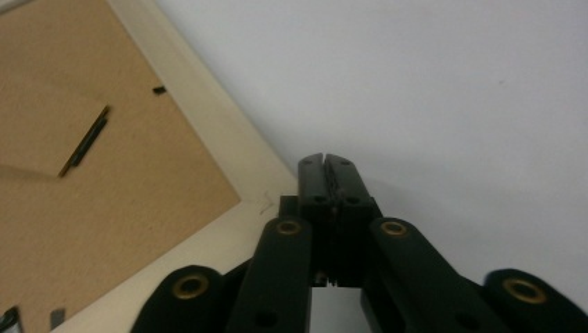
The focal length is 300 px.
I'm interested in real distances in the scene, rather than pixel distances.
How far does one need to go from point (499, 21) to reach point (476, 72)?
46mm

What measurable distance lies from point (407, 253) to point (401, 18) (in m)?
0.174

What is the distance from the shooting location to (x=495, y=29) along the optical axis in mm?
180

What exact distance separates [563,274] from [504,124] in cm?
7.2

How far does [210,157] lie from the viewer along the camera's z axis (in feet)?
0.491

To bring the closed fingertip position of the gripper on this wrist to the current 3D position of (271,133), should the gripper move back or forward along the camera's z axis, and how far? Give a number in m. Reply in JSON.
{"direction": "forward", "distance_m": 0.046}

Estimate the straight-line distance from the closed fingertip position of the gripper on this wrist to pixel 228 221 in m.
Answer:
0.042

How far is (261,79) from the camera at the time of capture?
0.175 meters

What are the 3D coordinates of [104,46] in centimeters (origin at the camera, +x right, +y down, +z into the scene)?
(-11.8, -7.4, 18.6)

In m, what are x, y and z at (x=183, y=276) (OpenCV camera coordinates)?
(-0.022, 0.022, 0.060)

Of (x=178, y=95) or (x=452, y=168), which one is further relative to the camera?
(x=178, y=95)

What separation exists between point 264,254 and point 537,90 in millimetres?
177

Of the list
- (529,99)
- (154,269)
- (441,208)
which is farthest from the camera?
(529,99)

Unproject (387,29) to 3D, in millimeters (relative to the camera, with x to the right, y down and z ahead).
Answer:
(58, -84, 186)

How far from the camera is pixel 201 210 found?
0.131 meters

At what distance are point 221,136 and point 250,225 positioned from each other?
0.056 meters

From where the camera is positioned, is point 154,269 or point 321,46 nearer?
point 154,269

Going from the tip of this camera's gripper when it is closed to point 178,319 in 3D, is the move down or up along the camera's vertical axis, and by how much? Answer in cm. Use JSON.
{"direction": "down", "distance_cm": 1.9}

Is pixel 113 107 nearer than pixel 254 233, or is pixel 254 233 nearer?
pixel 254 233

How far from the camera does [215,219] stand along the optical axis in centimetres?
12.7

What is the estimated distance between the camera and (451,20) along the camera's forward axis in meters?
0.186

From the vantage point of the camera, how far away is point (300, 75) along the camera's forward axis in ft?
0.572

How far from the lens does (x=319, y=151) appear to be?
0.152 metres

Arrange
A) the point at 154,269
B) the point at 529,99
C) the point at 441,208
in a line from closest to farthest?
the point at 154,269
the point at 441,208
the point at 529,99

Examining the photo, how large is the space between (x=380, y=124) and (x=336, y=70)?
43mm

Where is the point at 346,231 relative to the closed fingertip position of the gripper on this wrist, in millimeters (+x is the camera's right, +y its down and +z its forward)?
(5, 10, -34)

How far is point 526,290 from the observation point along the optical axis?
56 mm
